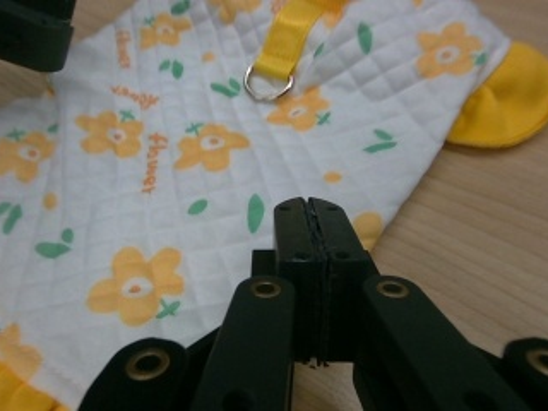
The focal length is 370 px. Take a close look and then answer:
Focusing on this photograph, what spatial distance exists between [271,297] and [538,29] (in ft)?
0.71

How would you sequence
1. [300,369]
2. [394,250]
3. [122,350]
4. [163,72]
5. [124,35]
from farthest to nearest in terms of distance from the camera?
[124,35] → [163,72] → [394,250] → [300,369] → [122,350]

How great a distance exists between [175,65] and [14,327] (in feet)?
0.44

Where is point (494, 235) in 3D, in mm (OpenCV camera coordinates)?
(77, 11, 130)

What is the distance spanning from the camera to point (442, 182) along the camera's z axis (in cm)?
14.5

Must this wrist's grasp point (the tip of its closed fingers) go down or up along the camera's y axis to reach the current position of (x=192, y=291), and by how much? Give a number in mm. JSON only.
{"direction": "down", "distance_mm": 19}

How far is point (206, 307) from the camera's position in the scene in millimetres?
117

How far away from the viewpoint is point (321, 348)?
0.08 meters

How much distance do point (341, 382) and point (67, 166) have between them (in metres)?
0.13

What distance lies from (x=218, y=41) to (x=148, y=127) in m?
0.06

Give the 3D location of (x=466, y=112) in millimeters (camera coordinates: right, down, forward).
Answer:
(80, -39, 154)

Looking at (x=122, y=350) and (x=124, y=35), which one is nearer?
(x=122, y=350)

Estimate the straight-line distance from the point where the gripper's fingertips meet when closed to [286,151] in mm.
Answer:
51

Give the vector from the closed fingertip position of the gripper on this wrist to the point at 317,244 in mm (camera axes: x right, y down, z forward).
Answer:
(1, 0, -29)

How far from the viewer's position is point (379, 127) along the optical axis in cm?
15.5

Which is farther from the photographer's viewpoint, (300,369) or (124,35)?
(124,35)

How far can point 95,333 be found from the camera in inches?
4.46

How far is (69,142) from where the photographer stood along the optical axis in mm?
161

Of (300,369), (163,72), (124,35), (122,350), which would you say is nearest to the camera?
(122,350)

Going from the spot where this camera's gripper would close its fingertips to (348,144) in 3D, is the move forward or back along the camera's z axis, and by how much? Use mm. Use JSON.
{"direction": "forward", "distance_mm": 40}

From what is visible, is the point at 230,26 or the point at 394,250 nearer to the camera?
the point at 394,250

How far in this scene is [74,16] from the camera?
0.24 meters

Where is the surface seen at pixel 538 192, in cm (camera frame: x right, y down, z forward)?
(9.9, -0.5, 13.9)

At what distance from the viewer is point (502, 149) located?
0.15m

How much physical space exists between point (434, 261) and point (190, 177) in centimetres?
9.4

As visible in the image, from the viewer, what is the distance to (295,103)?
0.17m

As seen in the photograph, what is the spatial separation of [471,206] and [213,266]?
9.7 cm
